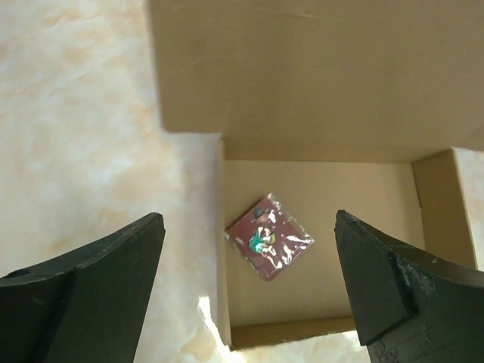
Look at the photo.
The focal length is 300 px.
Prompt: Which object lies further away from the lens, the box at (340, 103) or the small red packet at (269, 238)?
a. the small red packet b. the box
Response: a.

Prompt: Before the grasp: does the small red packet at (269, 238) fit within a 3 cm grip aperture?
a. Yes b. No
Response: b.

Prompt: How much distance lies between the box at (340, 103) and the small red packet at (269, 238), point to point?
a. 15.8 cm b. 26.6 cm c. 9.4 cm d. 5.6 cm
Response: a.

